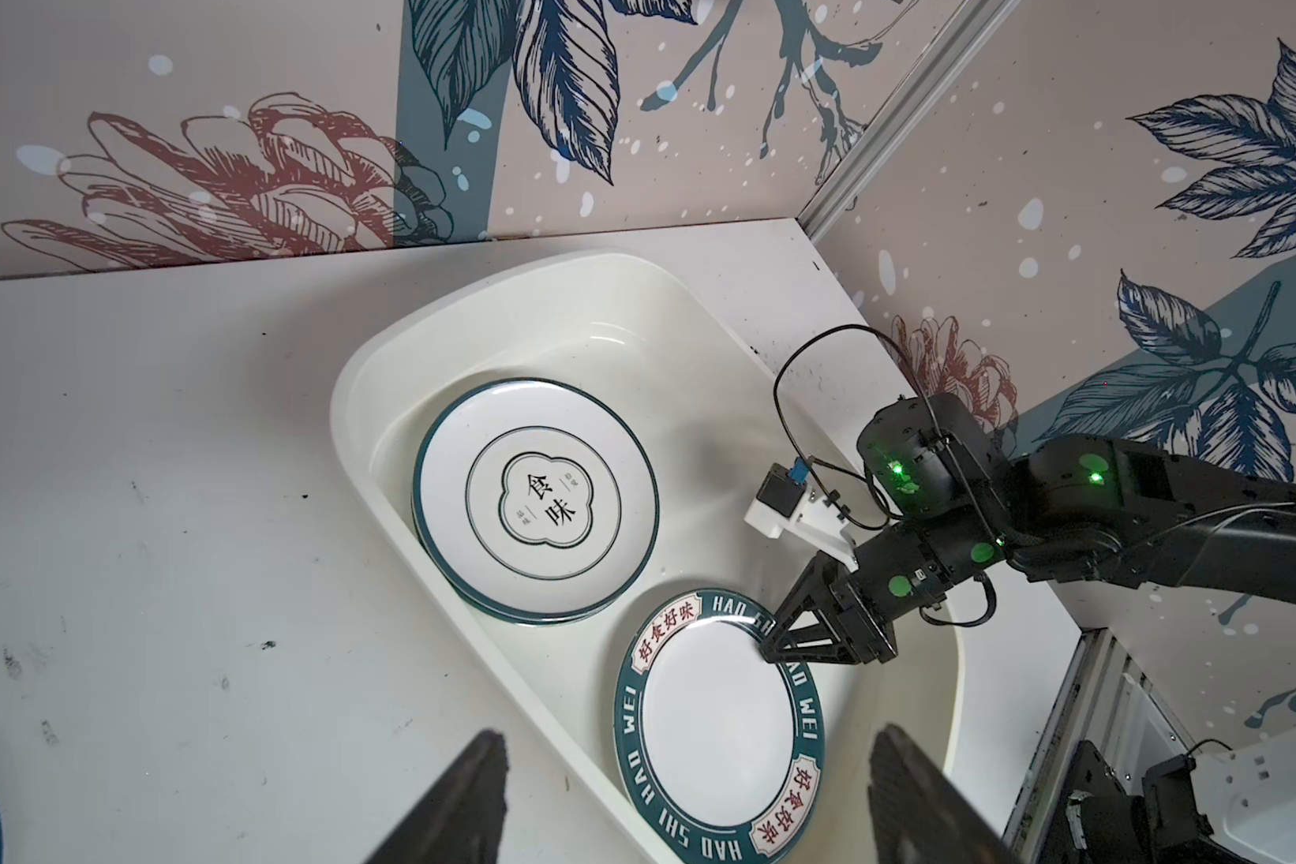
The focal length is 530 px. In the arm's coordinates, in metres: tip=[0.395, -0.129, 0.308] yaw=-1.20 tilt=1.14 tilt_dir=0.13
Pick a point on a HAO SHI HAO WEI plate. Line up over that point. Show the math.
HAO SHI HAO WEI plate: at (719, 716)
Going straight down, the gripper lands at: (445, 820)
Gap right in the image ~ 0.185 m
Gap up in the image ~ 0.065 m
Image right, in the arm's axes = (cos(yaw), sin(yaw)) = (cos(-1.20), sin(-1.20)) = (0.362, -0.932)
Image up, in the arm's axes = (-sin(yaw), cos(yaw)) = (0.932, 0.362)
Move = gap right * image right + gap up * image up = 0.185 * (0.362, -0.932) + 0.065 * (0.932, 0.362) = (0.128, -0.149) m
Goal = tip + move = (0.395, -0.129) + (0.128, -0.149) = (0.523, -0.278) m
Distance to move = sqrt(0.128**2 + (-0.149)**2) = 0.196 m
Lined up already (within 0.02 m)? 0.196 >= 0.02, so no
